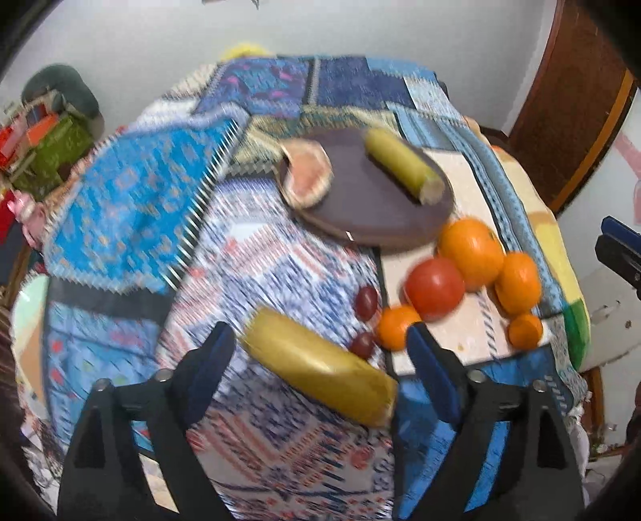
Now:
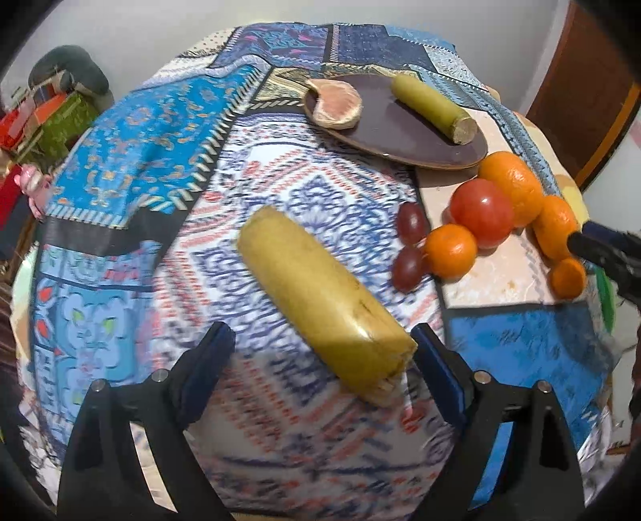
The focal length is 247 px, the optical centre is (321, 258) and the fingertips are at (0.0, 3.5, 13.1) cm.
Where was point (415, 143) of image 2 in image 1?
[380, 213]
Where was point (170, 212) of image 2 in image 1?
[164, 291]
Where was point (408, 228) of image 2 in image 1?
[365, 310]
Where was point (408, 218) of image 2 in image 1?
[363, 301]
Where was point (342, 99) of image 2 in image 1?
[312, 172]
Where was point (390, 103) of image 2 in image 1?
[362, 159]
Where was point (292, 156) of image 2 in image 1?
[265, 232]
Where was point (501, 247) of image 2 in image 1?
[455, 312]
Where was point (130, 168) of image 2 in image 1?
[122, 234]
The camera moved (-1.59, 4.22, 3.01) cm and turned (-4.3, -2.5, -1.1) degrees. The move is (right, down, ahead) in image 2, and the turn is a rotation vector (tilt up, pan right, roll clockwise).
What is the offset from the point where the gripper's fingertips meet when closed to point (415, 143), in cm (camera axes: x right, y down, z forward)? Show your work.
Same point in image 1: (380, 213)
Lens distortion: too large to triangulate
Estimated depth: about 19.8 cm
Right of the camera: about 8.7 cm
Down from the camera: about -10.6 cm
Offset = (right, down, depth) - fingertips = (8.7, -10.6, 19.8) - (0.0, 3.5, 13.1) = (8.7, -14.1, 6.7) cm
Is that point where the fingertips would close? no
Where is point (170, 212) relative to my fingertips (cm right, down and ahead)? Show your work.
Same point in image 1: (164, 291)
Lens distortion: too large to triangulate
Estimated depth: about 14.2 cm
Right of the camera: about -10.2 cm
Down from the camera: about -3.1 cm
Offset = (right, down, depth) - fingertips = (-10.2, -3.1, 14.2) - (0.0, 3.5, 13.1) = (-10.2, -6.6, 1.1) cm
Is that point where the fingertips would close? no
